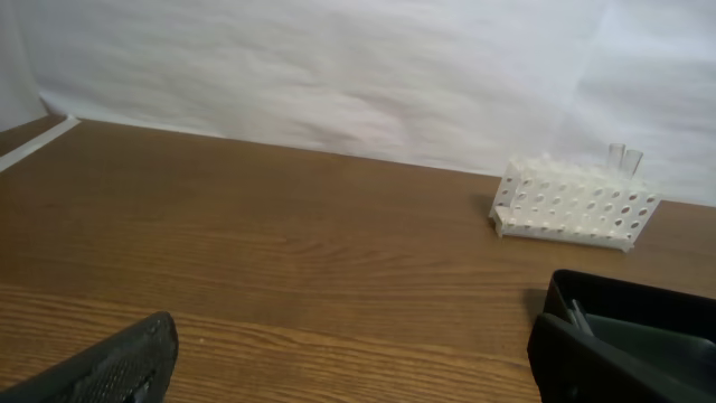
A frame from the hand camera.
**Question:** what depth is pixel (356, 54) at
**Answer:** 22.1 in

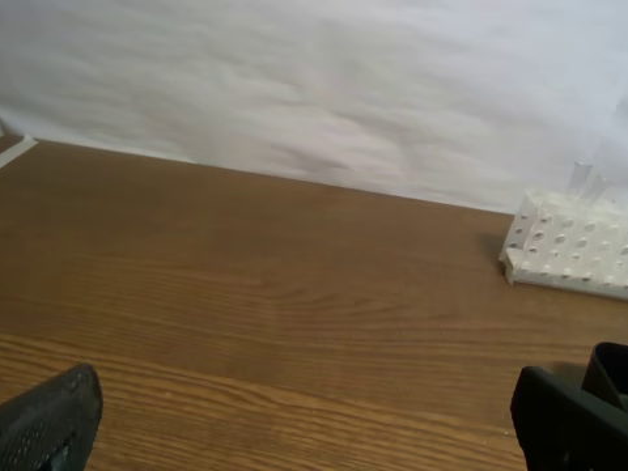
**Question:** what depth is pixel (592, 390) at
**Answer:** 12.5 in

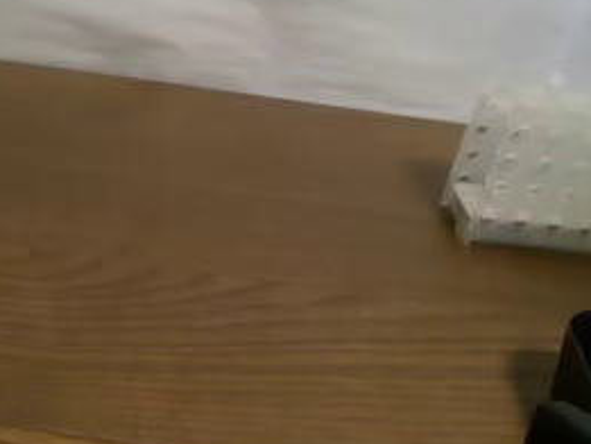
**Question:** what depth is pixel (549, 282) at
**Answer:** 19.2 in

